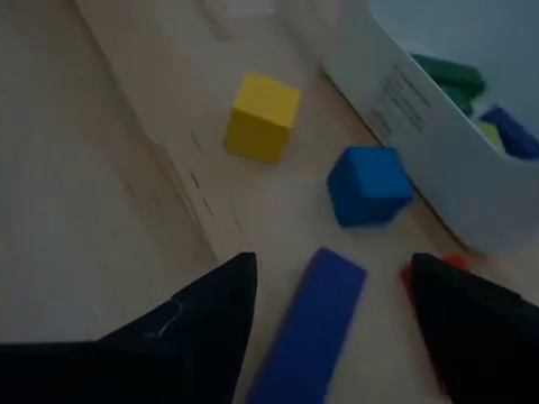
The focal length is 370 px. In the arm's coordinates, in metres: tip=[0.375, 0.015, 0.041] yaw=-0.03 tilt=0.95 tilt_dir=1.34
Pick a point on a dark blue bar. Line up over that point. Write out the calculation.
Dark blue bar: pixel (316, 314)
Spot straight below the gripper: (300, 304)
Error right in the picture ≈ 0.007 m
Error up in the picture ≈ -0.004 m
Picture right, in the arm's axes = (cos(yaw), sin(yaw)) = (cos(-0.03), sin(-0.03)) = (1.000, -0.030)
Picture up, in the arm's axes = (-sin(yaw), cos(yaw)) = (0.030, 1.000)
Move = error right · picture right + error up · picture up = 0.007 · (1.000, -0.030) + (-0.004) · (0.030, 1.000) = (0.007, -0.004) m
Goal = tip + move = (0.375, 0.015) + (0.007, -0.004) = (0.382, 0.011) m
Distance to move = √(0.007² + (-0.004)²) = 0.008 m
Already lined up (within 0.02 m)? 0.008 < 0.02, so yes
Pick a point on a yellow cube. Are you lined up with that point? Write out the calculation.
Yellow cube: pixel (263, 116)
Spot straight below the gripper: (300, 304)
Error right in the picture ≈ -0.023 m
Error up in the picture ≈ 0.083 m
Picture right, in the arm's axes = (cos(yaw), sin(yaw)) = (cos(-0.03), sin(-0.03)) = (1.000, -0.030)
Picture up, in the arm's axes = (-sin(yaw), cos(yaw)) = (0.030, 1.000)
Move = error right · picture right + error up · picture up = -0.023 · (1.000, -0.030) + 0.083 · (0.030, 1.000) = (-0.021, 0.084) m
Goal = tip + move = (0.375, 0.015) + (-0.021, 0.084) = (0.354, 0.099) m
Distance to move = √((-0.021)² + 0.084²) = 0.087 m
Lined up (within 0.02 m)? 0.087 ≥ 0.02, so no
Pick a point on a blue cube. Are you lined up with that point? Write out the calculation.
Blue cube: pixel (368, 185)
Spot straight below the gripper: (300, 304)
Error right in the picture ≈ 0.029 m
Error up in the picture ≈ 0.054 m
Picture right, in the arm's axes = (cos(yaw), sin(yaw)) = (cos(-0.03), sin(-0.03)) = (1.000, -0.030)
Picture up, in the arm's axes = (-sin(yaw), cos(yaw)) = (0.030, 1.000)
Move = error right · picture right + error up · picture up = 0.029 · (1.000, -0.030) + 0.054 · (0.030, 1.000) = (0.031, 0.053) m
Goal = tip + move = (0.375, 0.015) + (0.031, 0.053) = (0.406, 0.068) m
Distance to move = √(0.031² + 0.053²) = 0.061 m
Lined up (within 0.02 m)? 0.061 ≥ 0.02, so no
